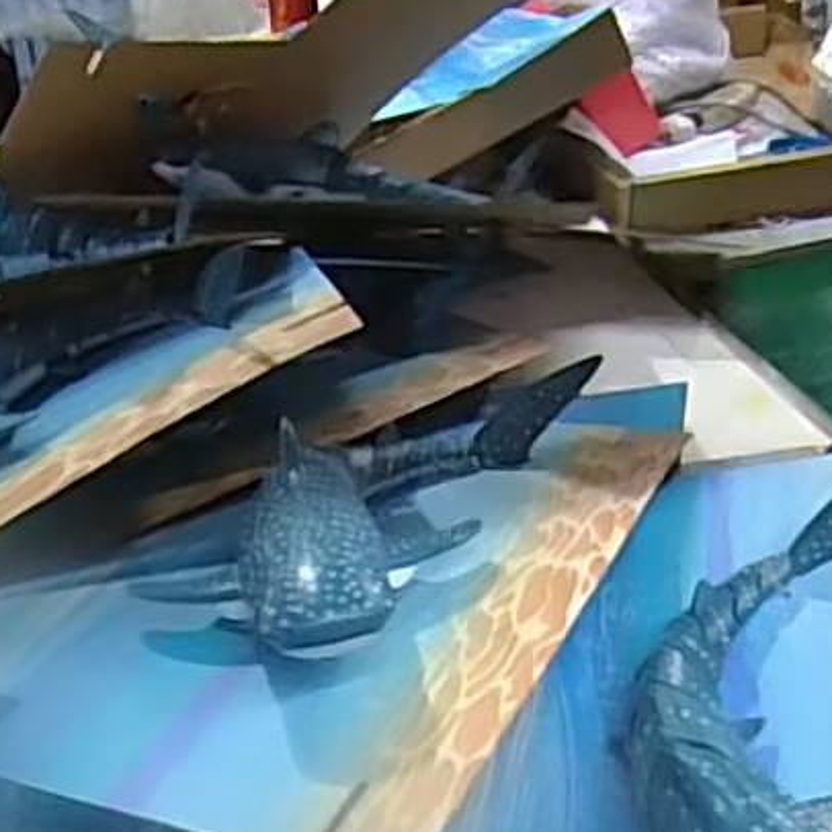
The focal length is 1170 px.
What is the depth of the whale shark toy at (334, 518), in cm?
51.5
